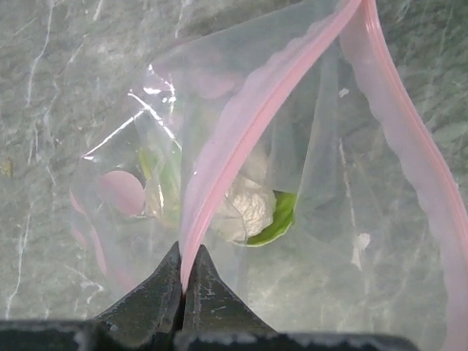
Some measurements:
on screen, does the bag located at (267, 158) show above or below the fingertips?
above

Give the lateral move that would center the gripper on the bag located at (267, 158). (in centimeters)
right: 5.5 centimeters

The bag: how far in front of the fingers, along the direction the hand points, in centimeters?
17.3 centimeters

